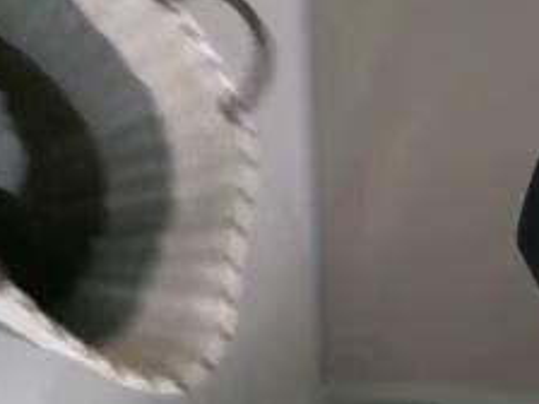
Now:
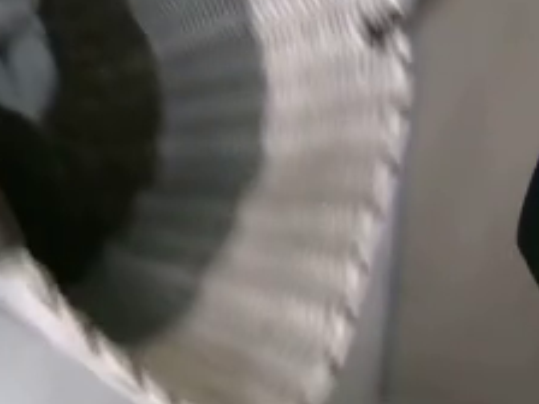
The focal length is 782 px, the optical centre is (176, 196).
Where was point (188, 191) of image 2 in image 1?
[127, 232]
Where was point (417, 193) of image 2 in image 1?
[331, 209]
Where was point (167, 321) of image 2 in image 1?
[118, 323]
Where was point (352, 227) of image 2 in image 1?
[226, 243]
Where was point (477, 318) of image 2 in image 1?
[386, 302]
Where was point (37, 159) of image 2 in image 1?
[18, 221]
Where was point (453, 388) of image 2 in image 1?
[375, 361]
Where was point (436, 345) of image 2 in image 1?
[358, 328]
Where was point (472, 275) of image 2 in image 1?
[378, 268]
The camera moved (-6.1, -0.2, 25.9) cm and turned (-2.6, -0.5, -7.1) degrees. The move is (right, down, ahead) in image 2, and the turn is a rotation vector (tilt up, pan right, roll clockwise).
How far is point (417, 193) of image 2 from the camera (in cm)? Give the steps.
Match in image 1: (331, 209)
Lens distortion: small
Corrected for the turn = (331, 209) rotated by (2.6, 0.5, 7.1) degrees = (337, 193)
Disparity in x = 337 - 417 = -80 px
Pixels from centre = 337 - 176 = 161 px
Depth = (focal length * move right - pixels from centre * move ahead) / disparity = (782 * (-6.1) - 161 * 25.9) / (-80) = (-4770.2 - 4169.9) / (-80) = -8940.1 / (-80) = 111.8 cm
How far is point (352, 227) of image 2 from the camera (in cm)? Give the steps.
Match in image 1: (226, 243)
Lens distortion: small
Corrected for the turn = (226, 243) rotated by (2.6, 0.5, 7.1) degrees = (229, 214)
Disparity in x = 229 - 352 = -123 px
Pixels from centre = 229 - 176 = 53 px
Depth = (focal length * move right - pixels from centre * move ahead) / disparity = (782 * (-6.1) - 53 * 25.9) / (-123) = (-4770.2 - 1372.7) / (-123) = -6142.9 / (-123) = 49.9 cm
